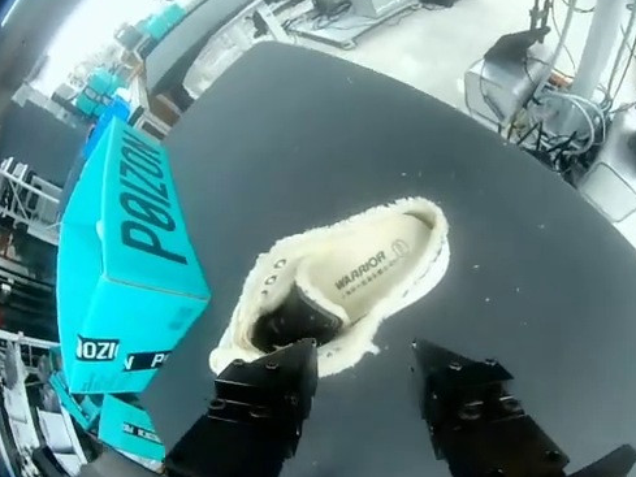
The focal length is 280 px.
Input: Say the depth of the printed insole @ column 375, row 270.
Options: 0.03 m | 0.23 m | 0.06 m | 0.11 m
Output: 0.23 m
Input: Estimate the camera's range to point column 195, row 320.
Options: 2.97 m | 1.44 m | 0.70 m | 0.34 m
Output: 0.34 m
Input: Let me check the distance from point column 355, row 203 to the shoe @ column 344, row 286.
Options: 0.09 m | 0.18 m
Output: 0.09 m
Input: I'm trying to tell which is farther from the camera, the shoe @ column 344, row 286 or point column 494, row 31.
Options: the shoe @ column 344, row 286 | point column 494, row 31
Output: point column 494, row 31
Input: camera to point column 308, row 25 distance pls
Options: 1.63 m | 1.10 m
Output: 1.63 m
